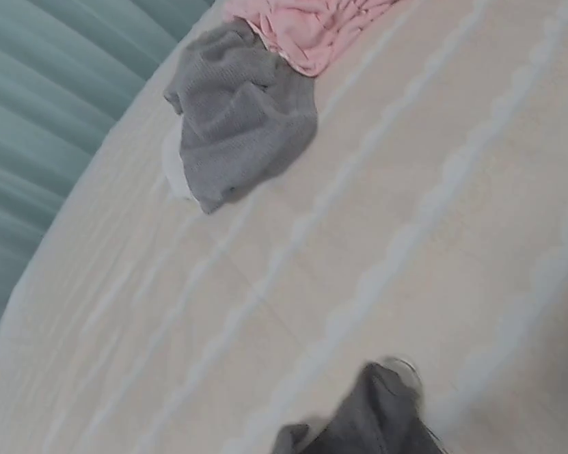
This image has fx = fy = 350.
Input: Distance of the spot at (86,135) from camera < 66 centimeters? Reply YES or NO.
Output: NO
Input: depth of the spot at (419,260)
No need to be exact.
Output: roughly 19 centimeters
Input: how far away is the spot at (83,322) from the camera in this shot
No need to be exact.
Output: roughly 45 centimeters
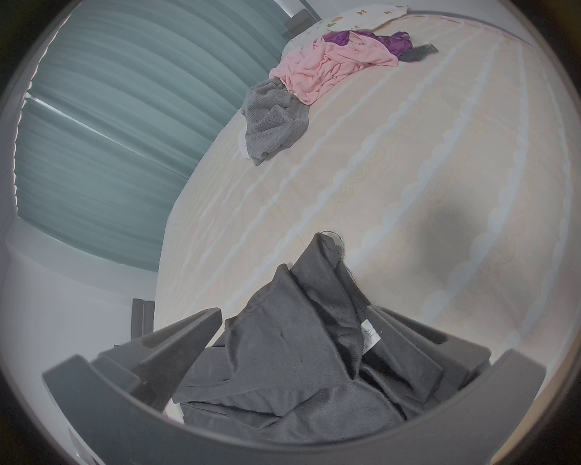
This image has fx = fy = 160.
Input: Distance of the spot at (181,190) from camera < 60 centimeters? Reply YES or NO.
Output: NO
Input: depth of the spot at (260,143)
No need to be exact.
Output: roughly 28 centimeters
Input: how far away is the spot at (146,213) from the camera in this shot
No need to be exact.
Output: roughly 133 centimeters
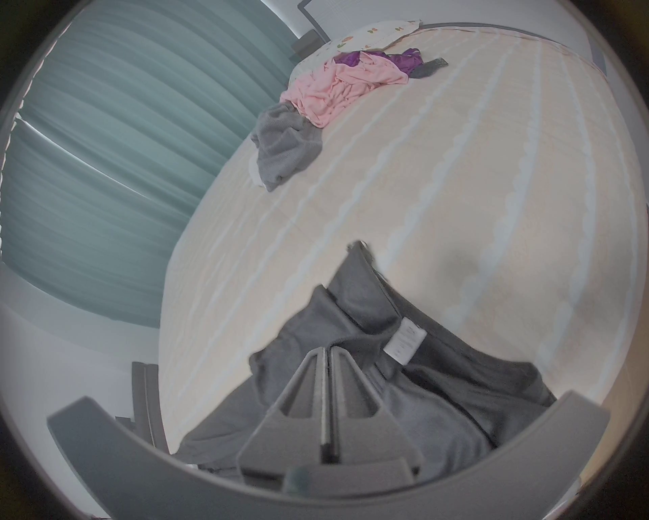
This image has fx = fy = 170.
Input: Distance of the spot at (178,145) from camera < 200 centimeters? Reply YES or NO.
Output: YES
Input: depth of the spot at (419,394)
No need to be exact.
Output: roughly 8 centimeters
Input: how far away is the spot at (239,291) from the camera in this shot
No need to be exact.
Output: roughly 28 centimeters
